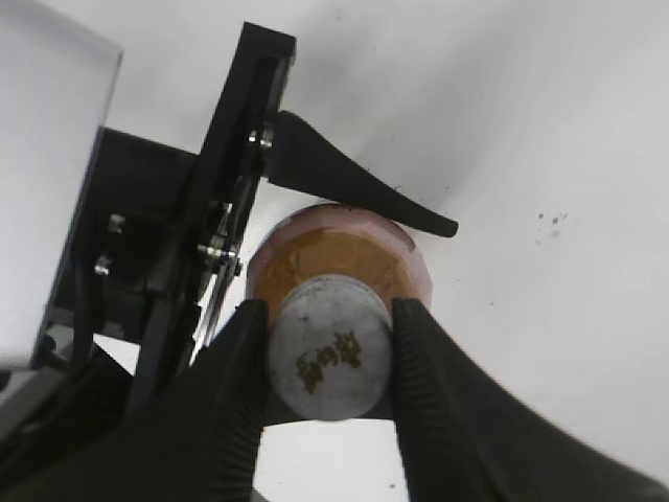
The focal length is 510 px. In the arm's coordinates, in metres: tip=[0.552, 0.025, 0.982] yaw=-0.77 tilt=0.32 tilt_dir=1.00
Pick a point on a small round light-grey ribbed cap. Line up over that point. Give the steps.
Small round light-grey ribbed cap: pixel (329, 359)
Going straight down, the gripper lands at: (332, 339)
Offset right in the picture ≈ 0.000 m
Offset up in the picture ≈ 0.000 m
Picture right, in the arm's axes = (cos(yaw), sin(yaw)) = (cos(-0.77), sin(-0.77)) = (0.718, -0.696)
Picture up, in the arm's axes = (-sin(yaw), cos(yaw)) = (0.696, 0.718)
Move = offset right × picture right + offset up × picture up = 0.000 × (0.718, -0.696) + 0.000 × (0.696, 0.718) = (0.000, 0.000) m
Goal = tip + move = (0.552, 0.025) + (0.000, 0.000) = (0.552, 0.025) m
Distance to move = √(0.000² + 0.000²) = 0.000 m
Lined up to begin with (within 0.02 m)? 0.000 < 0.02, so yes
